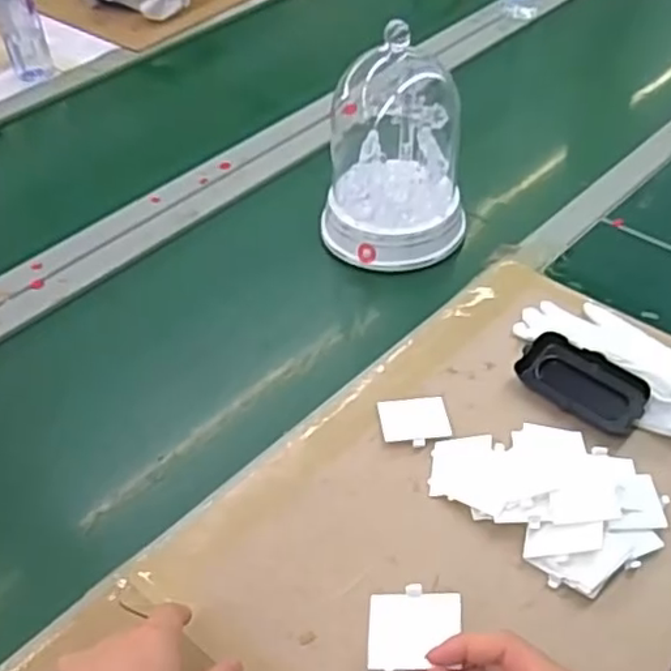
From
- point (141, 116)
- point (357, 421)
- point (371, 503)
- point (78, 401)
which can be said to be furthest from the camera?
point (141, 116)

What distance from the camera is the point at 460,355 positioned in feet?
2.24

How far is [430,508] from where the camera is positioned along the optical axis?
1.822 feet

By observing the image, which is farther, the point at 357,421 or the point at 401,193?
the point at 401,193

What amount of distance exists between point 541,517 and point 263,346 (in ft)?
1.38

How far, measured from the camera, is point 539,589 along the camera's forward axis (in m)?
0.50

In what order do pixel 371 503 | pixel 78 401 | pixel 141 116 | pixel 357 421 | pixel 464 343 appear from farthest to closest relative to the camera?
pixel 141 116, pixel 78 401, pixel 464 343, pixel 357 421, pixel 371 503

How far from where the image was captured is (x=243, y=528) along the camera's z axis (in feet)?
1.81

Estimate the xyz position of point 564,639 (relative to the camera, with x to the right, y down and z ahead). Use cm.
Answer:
(15.5, 20.5, 46.3)

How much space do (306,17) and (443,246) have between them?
0.84 meters

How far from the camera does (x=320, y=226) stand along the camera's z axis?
2.767 feet

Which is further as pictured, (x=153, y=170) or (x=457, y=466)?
(x=153, y=170)

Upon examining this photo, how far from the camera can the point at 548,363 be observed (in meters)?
0.65

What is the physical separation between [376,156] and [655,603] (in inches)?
20.65

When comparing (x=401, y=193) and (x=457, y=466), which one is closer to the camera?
(x=457, y=466)

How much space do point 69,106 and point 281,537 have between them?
84.8 centimetres

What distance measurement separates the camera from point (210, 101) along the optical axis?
1.37m

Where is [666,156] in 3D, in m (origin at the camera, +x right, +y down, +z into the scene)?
(0.396, -0.205, 0.918)

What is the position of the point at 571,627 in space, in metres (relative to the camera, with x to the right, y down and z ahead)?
(0.163, 0.201, 0.473)

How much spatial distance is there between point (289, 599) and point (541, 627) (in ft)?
0.58

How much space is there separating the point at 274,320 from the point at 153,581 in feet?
1.28

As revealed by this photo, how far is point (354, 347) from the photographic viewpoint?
0.86 meters

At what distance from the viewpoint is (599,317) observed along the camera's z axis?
2.305 feet
